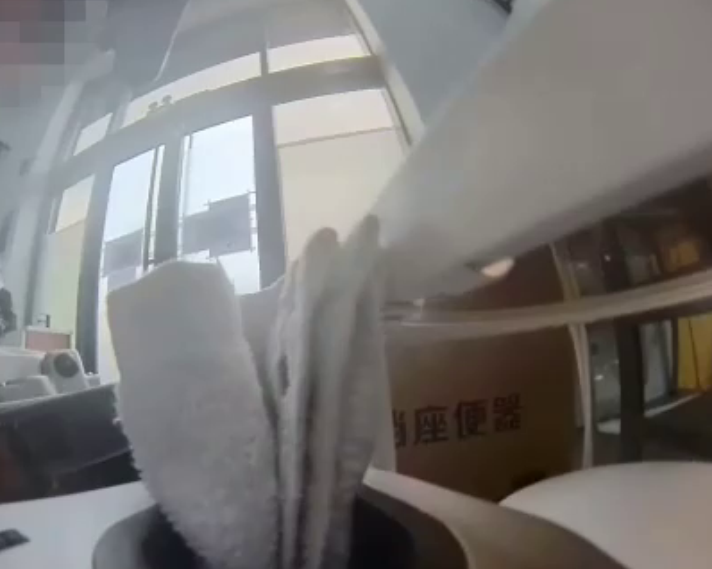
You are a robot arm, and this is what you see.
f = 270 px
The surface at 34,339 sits 97.6 centimeters from the camera.
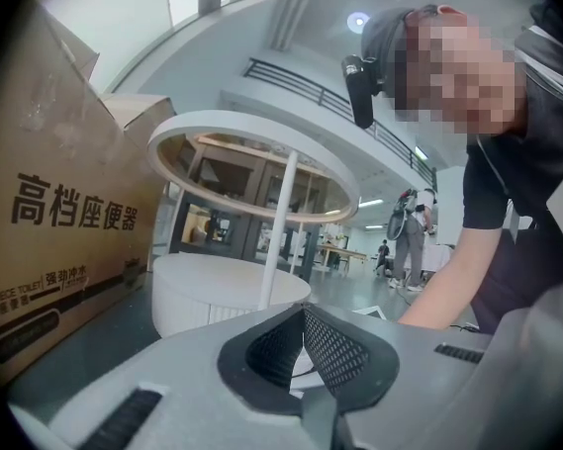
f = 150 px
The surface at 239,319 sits 7.9 centimeters from the camera.
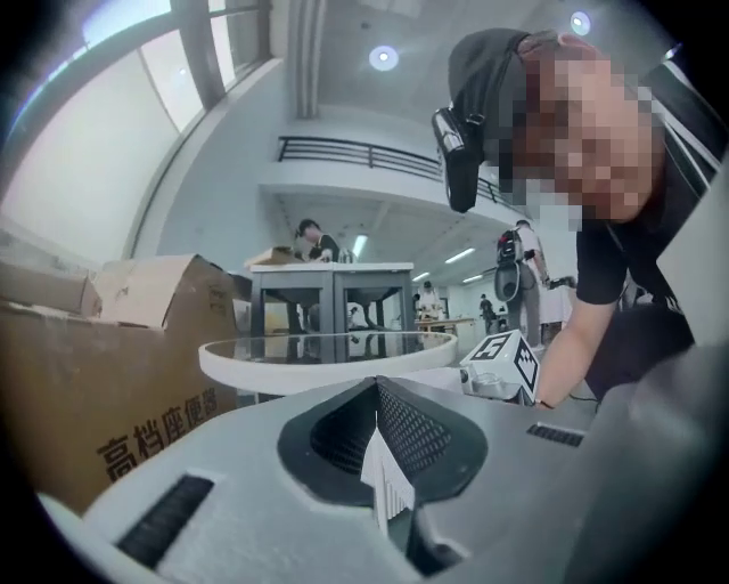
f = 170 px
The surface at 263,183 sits 211.8 centimeters from the camera.
